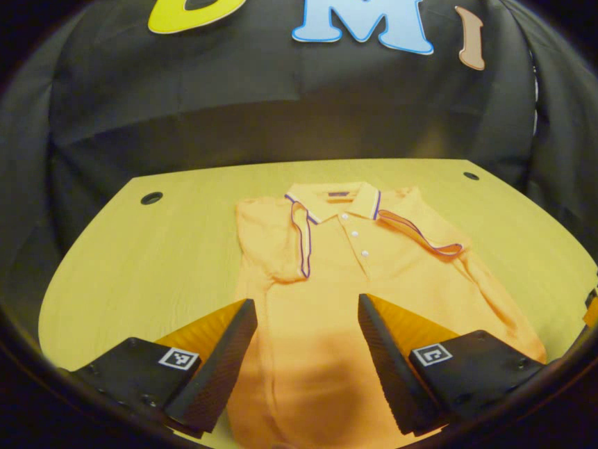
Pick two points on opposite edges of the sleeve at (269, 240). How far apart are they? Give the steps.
Physical size ≈ 9.0 cm
Edge pixels: (240, 246), (300, 234)
Size in pixels = √((300 - 240)² + (246 - 234)²) = 61 px
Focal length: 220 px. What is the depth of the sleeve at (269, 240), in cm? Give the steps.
Depth = focal length · physical size / size in pixels = 220 · 9.0 / 61 = 32.5 cm
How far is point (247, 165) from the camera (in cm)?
56.5
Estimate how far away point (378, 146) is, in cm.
59.2
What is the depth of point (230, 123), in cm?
50.2
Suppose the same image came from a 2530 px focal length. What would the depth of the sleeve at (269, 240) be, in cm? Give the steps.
Depth = focal length · physical size / size in pixels = 2530 · 9.0 / 61 = 373.3 cm
